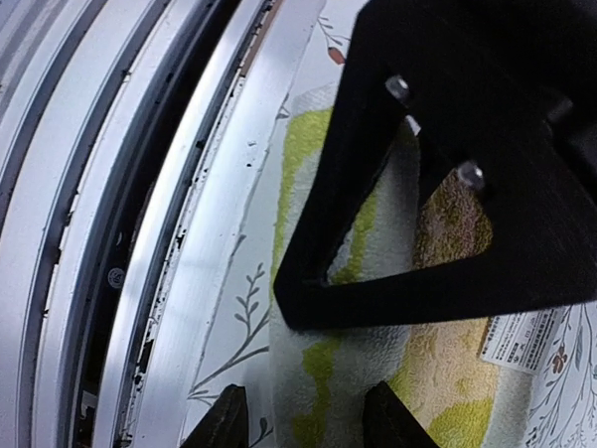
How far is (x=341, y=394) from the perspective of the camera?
0.288 ft

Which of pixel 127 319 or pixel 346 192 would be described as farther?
pixel 127 319

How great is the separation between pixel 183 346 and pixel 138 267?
0.036 metres

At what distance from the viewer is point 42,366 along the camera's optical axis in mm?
94

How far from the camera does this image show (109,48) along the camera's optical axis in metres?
0.105

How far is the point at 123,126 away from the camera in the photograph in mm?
106

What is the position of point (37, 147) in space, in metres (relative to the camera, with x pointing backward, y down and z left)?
(-0.098, -0.028, 0.097)

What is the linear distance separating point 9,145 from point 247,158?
0.314ft

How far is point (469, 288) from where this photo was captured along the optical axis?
46mm

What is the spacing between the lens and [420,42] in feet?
0.161

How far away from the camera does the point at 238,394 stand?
0.083 meters

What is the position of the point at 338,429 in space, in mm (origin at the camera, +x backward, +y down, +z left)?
(-88, 61, -12)

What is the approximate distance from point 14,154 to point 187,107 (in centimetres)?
7.3

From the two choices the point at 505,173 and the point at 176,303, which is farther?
the point at 176,303

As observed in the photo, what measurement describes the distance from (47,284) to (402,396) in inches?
5.21

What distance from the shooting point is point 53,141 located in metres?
0.100

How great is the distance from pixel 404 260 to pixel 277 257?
0.136 ft

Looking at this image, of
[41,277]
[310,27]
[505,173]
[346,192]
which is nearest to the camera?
[505,173]

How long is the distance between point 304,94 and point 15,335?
0.468ft

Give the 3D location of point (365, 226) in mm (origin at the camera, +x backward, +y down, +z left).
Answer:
(-87, 1, -17)

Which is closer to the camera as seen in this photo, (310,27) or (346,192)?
(346,192)

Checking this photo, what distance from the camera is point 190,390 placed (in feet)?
0.345

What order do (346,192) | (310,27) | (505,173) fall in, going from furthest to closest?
1. (310,27)
2. (346,192)
3. (505,173)
